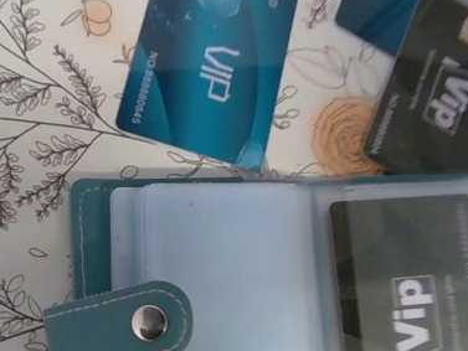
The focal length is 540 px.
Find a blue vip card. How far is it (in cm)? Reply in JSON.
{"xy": [198, 106], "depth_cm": 18.9}
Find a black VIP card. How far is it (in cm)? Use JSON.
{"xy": [435, 124], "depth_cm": 21.0}
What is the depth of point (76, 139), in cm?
17.7
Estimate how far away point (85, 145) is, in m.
0.177
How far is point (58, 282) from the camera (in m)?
0.169
